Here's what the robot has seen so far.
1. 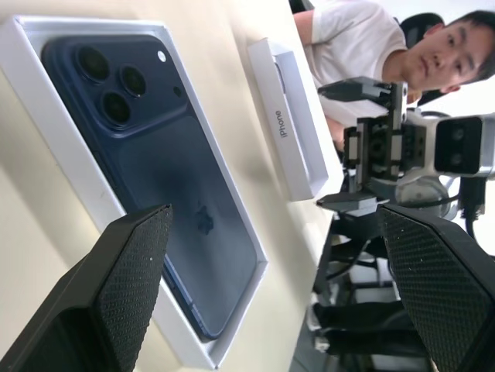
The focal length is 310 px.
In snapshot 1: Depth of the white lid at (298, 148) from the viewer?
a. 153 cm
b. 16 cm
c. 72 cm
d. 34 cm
d
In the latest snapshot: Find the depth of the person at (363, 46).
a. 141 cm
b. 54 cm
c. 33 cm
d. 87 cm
d
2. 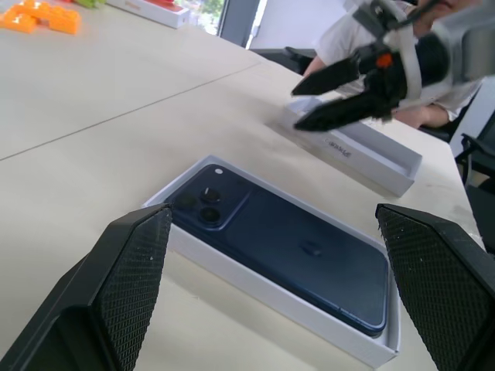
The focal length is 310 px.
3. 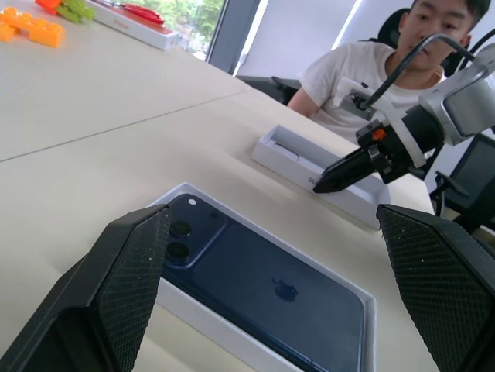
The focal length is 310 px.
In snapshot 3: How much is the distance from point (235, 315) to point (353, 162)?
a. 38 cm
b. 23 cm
b
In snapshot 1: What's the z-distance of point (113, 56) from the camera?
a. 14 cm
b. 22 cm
a
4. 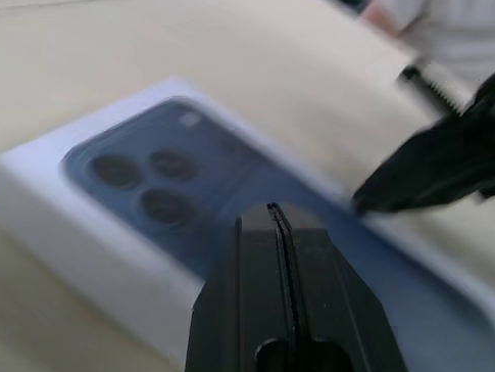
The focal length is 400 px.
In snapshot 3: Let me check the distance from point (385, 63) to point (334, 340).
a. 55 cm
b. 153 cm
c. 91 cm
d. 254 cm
c
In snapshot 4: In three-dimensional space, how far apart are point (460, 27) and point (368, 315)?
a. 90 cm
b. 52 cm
a
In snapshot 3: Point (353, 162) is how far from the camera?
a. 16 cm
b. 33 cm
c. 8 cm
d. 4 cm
b
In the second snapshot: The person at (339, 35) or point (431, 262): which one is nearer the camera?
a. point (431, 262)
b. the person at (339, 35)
a
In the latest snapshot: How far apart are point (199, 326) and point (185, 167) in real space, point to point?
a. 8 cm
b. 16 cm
a
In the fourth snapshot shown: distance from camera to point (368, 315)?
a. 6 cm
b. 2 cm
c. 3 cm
a
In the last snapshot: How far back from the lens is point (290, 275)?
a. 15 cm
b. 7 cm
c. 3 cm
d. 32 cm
b
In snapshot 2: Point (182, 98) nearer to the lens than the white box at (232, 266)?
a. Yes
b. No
b
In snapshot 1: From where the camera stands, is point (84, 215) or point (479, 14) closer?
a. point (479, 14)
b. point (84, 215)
b
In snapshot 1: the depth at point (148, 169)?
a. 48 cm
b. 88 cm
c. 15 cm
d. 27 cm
c
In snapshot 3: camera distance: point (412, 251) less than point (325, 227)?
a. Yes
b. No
a
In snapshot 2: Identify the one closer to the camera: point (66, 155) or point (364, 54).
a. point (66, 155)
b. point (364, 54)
a
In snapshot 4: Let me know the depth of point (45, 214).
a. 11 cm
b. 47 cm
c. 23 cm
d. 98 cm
a
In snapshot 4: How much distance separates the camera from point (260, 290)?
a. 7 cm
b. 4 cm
a
